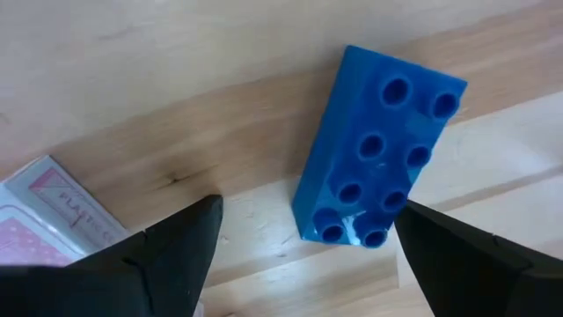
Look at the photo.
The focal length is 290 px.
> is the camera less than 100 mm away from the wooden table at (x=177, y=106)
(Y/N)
Y
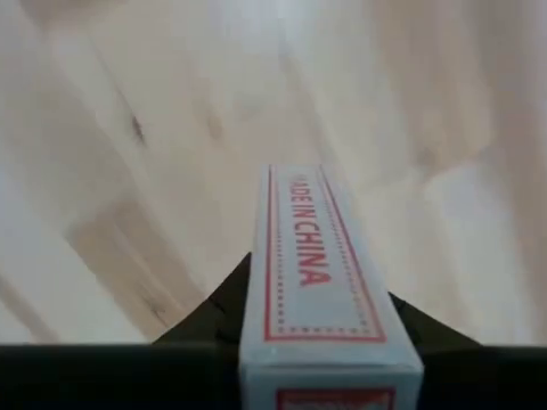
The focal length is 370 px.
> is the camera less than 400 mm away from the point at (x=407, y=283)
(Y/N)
Y
